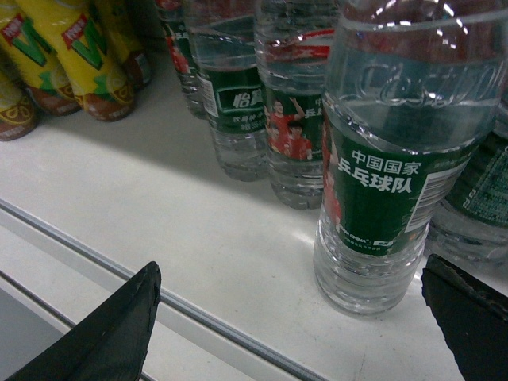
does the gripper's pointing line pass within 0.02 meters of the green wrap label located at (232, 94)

No.

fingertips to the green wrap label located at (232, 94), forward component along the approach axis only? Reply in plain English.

The forward distance from the fingertips along the approach axis to the green wrap label located at (232, 94) is 16.3 centimeters.

